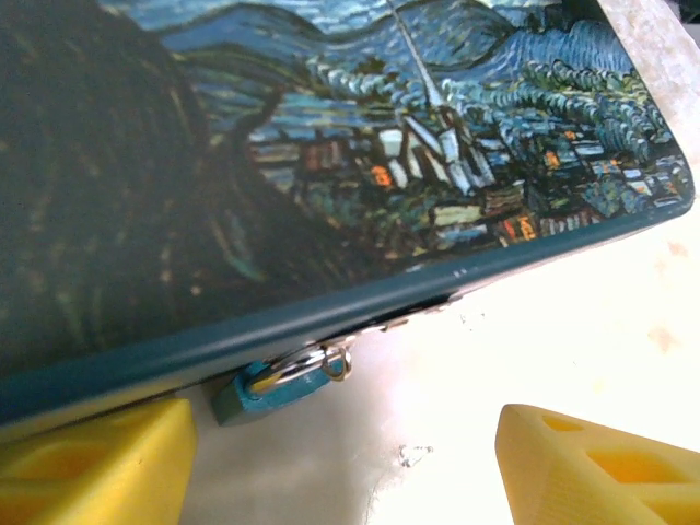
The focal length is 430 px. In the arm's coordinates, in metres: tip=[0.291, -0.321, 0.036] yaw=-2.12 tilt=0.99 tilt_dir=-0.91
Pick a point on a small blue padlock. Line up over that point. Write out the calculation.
Small blue padlock: pixel (266, 389)
Going straight down, the gripper lands at: (305, 429)
Error right in the picture ~ -0.017 m
Error up in the picture ~ 0.006 m
Picture right, in the arm's axes = (cos(yaw), sin(yaw)) = (cos(-2.12), sin(-2.12)) = (-0.522, -0.853)
Picture up, in the arm's axes = (-sin(yaw), cos(yaw)) = (0.853, -0.522)
Move = error right * picture right + error up * picture up = -0.017 * (-0.522, -0.853) + 0.006 * (0.853, -0.522) = (0.014, 0.011) m
Target = tip + move = (0.291, -0.321) + (0.014, 0.011) = (0.305, -0.310) m
Length of the move = sqrt(0.014**2 + 0.011**2) = 0.018 m
Lined up before the move (within 0.02 m)? 0.018 < 0.02, so yes
